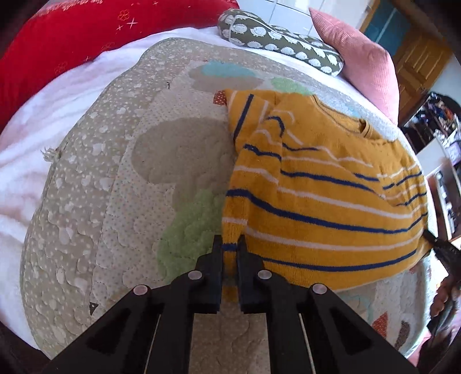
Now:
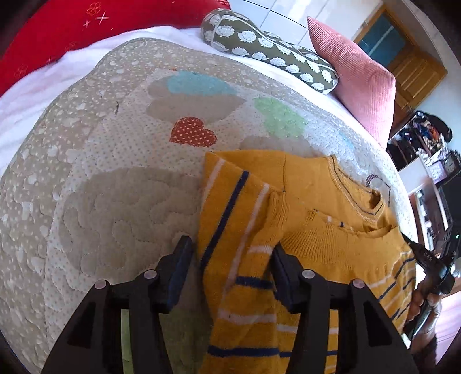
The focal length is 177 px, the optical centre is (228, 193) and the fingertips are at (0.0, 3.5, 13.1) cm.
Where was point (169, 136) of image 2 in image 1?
[212, 101]
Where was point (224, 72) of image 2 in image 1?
[244, 60]
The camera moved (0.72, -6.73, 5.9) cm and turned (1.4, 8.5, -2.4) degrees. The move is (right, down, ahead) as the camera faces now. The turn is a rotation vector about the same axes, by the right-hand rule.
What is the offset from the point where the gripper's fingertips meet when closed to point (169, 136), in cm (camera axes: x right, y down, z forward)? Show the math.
Match in image 1: (212, 101)
Lens distortion: too large to triangulate
Estimated depth ≈ 15.6 cm
Right of the camera ≈ -5.6 cm
Down from the camera ≈ -5.4 cm
Offset = (right, down, depth) - fingertips = (-5.6, -5.4, 15.6) - (0.0, 3.5, 13.1) = (-5.6, -8.9, 2.5) cm
Between the fingers? no
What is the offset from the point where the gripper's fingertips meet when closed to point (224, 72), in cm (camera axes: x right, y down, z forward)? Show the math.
Match in image 1: (244, 60)
Lens distortion: too large to triangulate
Estimated depth ≈ 24.1 cm
Right of the camera ≈ -0.6 cm
Down from the camera ≈ -19.9 cm
Offset = (right, down, depth) - fingertips = (-0.6, -19.9, 24.1) - (0.0, 3.5, 13.1) = (-0.6, -23.4, 11.0) cm
Between the fingers? no
